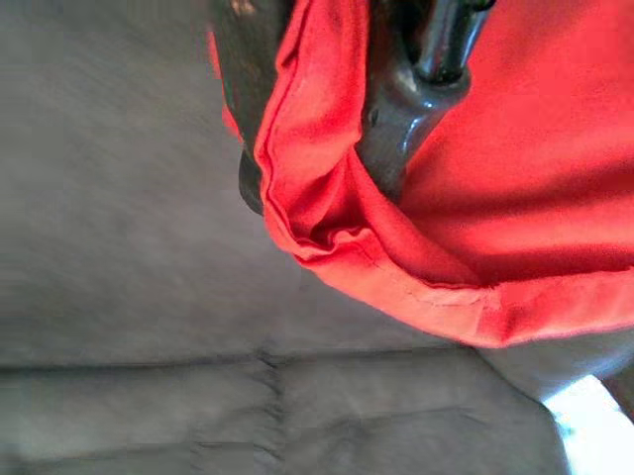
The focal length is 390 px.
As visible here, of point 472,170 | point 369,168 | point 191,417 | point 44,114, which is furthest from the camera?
point 191,417

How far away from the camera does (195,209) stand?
1.348 feet

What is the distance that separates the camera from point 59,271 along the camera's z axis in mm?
421

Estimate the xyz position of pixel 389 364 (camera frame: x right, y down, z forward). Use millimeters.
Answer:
(145, 259, 793)

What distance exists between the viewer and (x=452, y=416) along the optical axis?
2.608 feet

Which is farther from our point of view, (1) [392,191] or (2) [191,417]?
(2) [191,417]

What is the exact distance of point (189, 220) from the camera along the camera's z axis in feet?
1.366

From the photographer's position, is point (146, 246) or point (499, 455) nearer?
point (146, 246)

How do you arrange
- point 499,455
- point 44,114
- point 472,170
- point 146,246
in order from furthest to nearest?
point 499,455 → point 146,246 → point 44,114 → point 472,170

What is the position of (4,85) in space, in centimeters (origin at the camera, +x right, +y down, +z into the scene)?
(-24.8, -12.1, 30.4)

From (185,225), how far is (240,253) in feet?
0.262

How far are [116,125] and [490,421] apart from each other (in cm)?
86.4

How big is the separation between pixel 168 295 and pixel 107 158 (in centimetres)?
20.1

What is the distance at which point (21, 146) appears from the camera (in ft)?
1.074

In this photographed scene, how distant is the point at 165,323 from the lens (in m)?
0.538

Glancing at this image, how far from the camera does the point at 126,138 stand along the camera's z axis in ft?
1.147

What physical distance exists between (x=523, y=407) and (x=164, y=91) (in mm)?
918

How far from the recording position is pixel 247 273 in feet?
1.653

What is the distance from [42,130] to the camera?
0.326 m

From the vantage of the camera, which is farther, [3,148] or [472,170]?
[3,148]

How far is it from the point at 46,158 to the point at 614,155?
0.398 m

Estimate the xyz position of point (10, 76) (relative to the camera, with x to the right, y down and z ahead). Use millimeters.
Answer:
(-242, -128, 304)

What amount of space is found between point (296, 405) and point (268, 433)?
7.1 centimetres
